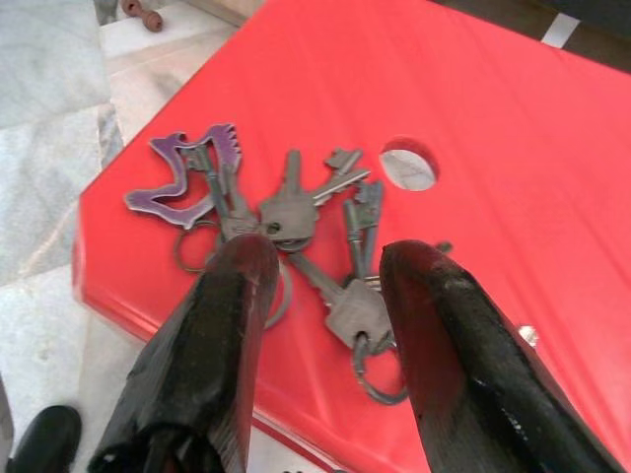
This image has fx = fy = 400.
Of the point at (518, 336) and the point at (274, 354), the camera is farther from the point at (274, 354).
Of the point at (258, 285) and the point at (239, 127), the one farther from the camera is the point at (239, 127).
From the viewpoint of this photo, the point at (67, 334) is 57.9 cm away.
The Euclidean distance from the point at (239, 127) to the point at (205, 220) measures 5.8 cm.
